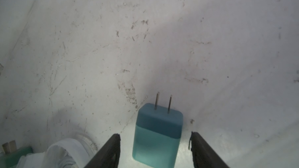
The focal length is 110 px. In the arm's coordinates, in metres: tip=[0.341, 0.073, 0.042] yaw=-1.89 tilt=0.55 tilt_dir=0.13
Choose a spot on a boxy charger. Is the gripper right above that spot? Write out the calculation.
Boxy charger: at (157, 140)
Spot straight below the gripper: (155, 138)
Error right in the picture ≈ 0.002 m
Error up in the picture ≈ -0.002 m
Picture right, in the arm's axes = (cos(yaw), sin(yaw)) = (cos(-1.89), sin(-1.89)) = (-0.314, -0.949)
Picture up, in the arm's axes = (-sin(yaw), cos(yaw)) = (0.949, -0.314)
Move = error right × picture right + error up × picture up = 0.002 × (-0.314, -0.949) + (-0.002) × (0.949, -0.314) = (-0.003, -0.001) m
Target = tip + move = (0.341, 0.073) + (-0.003, -0.001) = (0.338, 0.072) m
Distance to move = √((-0.003)² + (-0.001)²) = 0.003 m
Lined up (within 0.02 m)? 0.003 < 0.02, so yes
